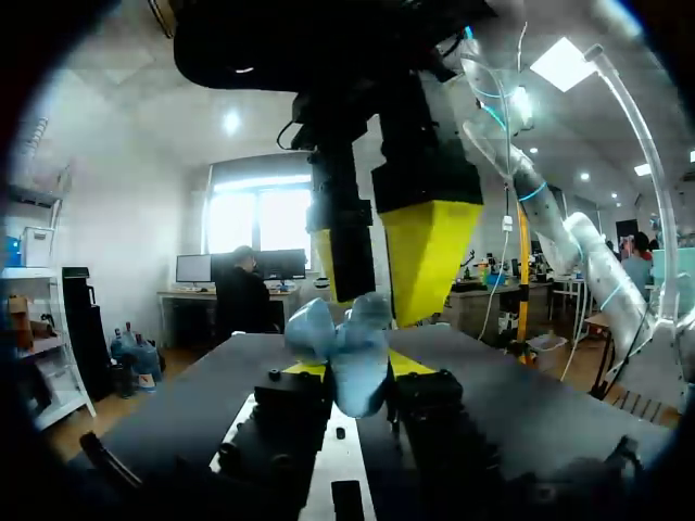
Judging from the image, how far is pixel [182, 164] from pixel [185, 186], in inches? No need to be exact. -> 13 in
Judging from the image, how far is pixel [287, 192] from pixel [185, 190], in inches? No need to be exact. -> 62 in
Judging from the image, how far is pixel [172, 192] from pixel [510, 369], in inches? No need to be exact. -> 139 in
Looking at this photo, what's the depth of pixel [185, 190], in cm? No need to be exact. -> 246 cm
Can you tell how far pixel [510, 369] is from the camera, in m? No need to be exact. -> 0.32 m
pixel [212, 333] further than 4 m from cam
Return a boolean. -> False
